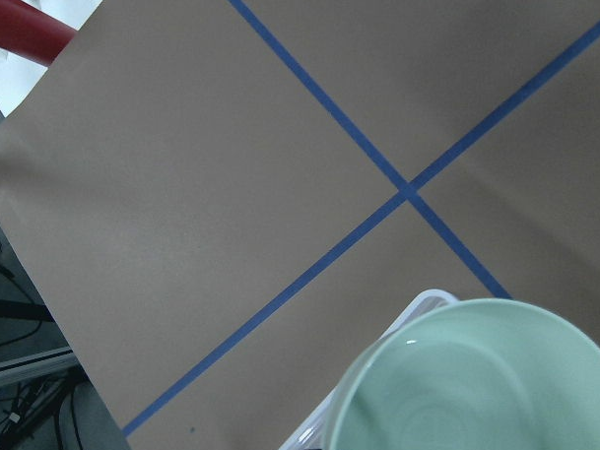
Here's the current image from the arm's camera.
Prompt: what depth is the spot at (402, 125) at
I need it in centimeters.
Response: Maybe 34.5 cm.

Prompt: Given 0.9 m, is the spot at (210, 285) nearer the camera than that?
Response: yes

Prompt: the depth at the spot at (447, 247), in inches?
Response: Looks like 12.8 in.

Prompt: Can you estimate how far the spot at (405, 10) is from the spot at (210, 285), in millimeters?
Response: Around 270 mm.

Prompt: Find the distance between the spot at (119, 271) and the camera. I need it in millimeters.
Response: Estimated at 431 mm.

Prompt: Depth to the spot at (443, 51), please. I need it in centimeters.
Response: Close to 33.8 cm.

